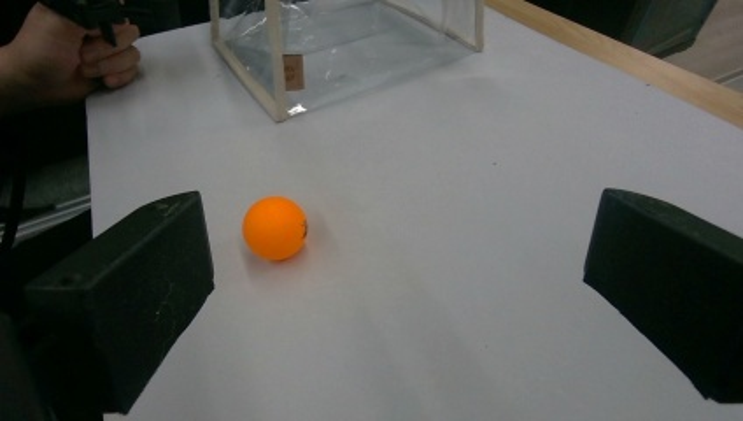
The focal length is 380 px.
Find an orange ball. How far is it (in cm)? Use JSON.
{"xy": [274, 221], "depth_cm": 22.8}
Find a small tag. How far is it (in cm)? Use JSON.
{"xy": [293, 58], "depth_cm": 33.0}
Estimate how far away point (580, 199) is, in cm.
27.4
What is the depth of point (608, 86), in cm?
37.1
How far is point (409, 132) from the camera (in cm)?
33.6
